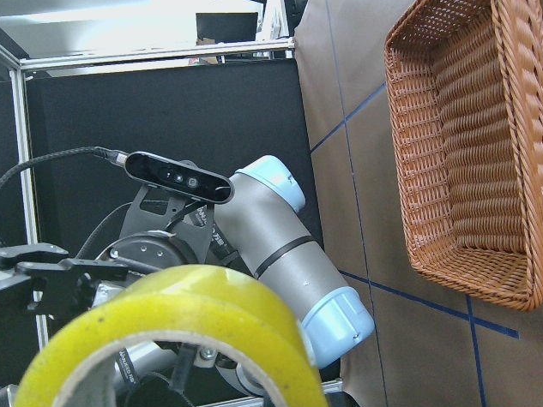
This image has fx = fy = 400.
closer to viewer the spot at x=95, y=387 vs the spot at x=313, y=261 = the spot at x=95, y=387
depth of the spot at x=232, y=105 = 1.387 m
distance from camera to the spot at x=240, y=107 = 1.388 m
